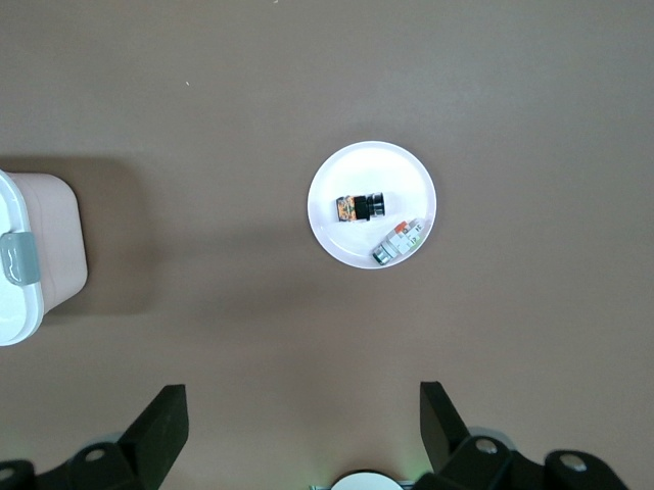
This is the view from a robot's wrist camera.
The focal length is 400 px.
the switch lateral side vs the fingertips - right
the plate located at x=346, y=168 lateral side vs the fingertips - right
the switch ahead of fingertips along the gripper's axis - 40.7 cm
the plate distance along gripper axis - 42.4 cm
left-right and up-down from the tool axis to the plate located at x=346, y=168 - right: 4.0 cm, up: 12.4 cm
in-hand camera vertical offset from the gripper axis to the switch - up: 6.7 cm
